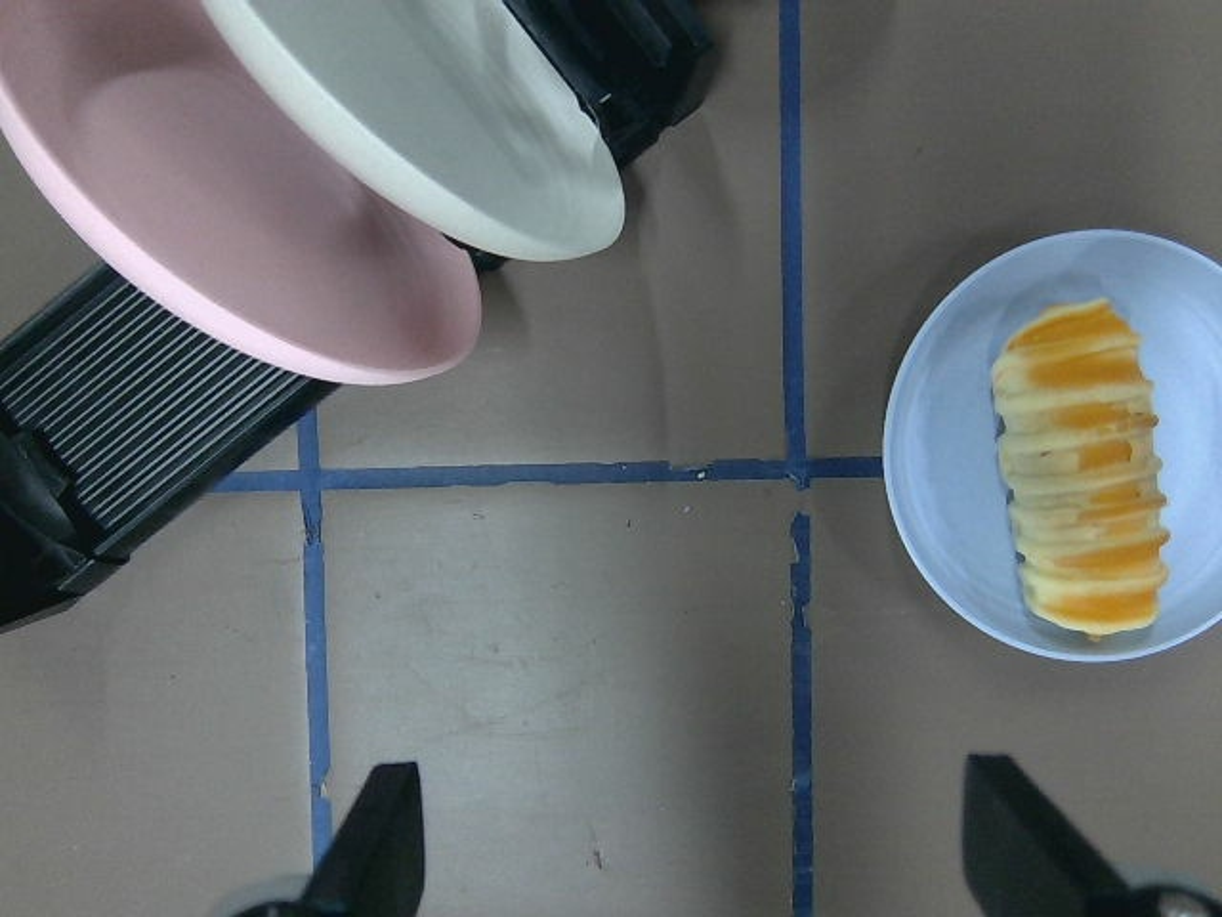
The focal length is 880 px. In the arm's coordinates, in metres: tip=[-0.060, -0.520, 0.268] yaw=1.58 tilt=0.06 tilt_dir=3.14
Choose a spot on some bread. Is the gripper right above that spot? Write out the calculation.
Bread: at (1083, 470)
Where the gripper would land: (641, 553)
Gap right in the picture ~ 0.193 m
Gap up in the picture ~ 0.042 m
Picture right, in the arm's axes = (cos(yaw), sin(yaw)) = (cos(1.58), sin(1.58)) = (-0.009, 1.000)
Picture up, in the arm's axes = (-sin(yaw), cos(yaw)) = (-1.000, -0.009)
Move = gap right * picture right + gap up * picture up = 0.193 * (-0.009, 1.000) + 0.042 * (-1.000, -0.009) = (-0.044, 0.193) m
New position = tip + move = (-0.060, -0.520) + (-0.044, 0.193) = (-0.104, -0.327) m
Distance to move = sqrt((-0.044)**2 + 0.193**2) = 0.198 m
Lined up (within 0.02 m)? 0.198 >= 0.02, so no
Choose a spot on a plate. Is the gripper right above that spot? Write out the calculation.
Plate: at (938, 442)
Where the gripper would land: (641, 553)
Gap right in the picture ~ 0.144 m
Gap up in the picture ~ 0.055 m
Picture right, in the arm's axes = (cos(yaw), sin(yaw)) = (cos(1.58), sin(1.58)) = (-0.009, 1.000)
Picture up, in the arm's axes = (-sin(yaw), cos(yaw)) = (-1.000, -0.009)
Move = gap right * picture right + gap up * picture up = 0.144 * (-0.009, 1.000) + 0.055 * (-1.000, -0.009) = (-0.056, 0.144) m
New position = tip + move = (-0.060, -0.520) + (-0.056, 0.144) = (-0.116, -0.376) m
Distance to move = sqrt((-0.056)**2 + 0.144**2) = 0.155 m
Lined up (within 0.02 m)? 0.155 >= 0.02, so no
